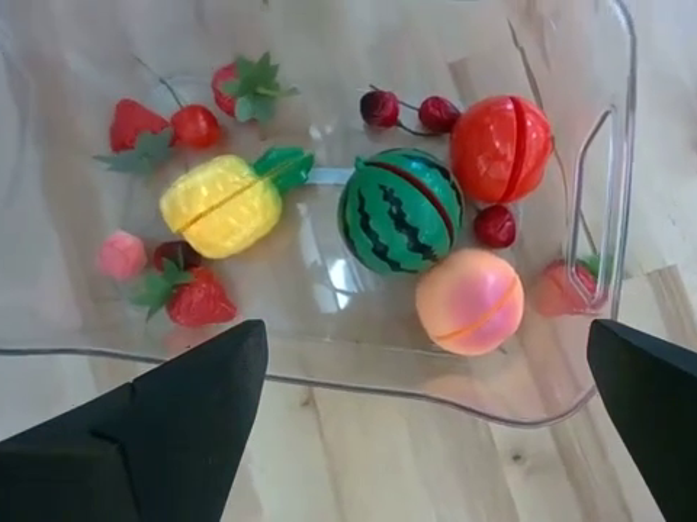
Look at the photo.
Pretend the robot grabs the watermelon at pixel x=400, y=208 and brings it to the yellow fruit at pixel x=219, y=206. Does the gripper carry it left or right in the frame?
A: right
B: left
B: left
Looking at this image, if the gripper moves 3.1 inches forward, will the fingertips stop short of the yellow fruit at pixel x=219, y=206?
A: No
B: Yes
B: Yes
